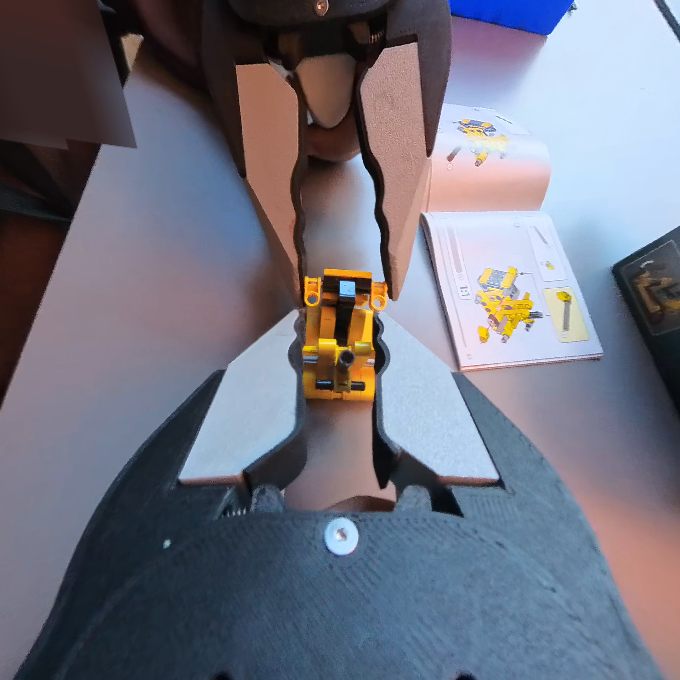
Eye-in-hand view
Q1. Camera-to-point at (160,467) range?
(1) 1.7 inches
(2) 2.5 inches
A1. 2

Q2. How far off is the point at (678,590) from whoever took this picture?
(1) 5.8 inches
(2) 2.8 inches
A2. 1

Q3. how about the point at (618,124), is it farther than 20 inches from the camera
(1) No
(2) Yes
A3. 1

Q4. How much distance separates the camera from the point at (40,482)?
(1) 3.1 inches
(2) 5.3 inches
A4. 2

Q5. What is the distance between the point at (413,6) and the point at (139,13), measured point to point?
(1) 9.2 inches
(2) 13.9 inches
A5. 1

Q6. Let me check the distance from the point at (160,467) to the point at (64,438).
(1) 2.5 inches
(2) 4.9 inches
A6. 2

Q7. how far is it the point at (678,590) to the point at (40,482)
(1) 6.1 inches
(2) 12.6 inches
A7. 2

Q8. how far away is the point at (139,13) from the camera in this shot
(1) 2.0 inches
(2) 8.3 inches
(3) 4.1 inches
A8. 2

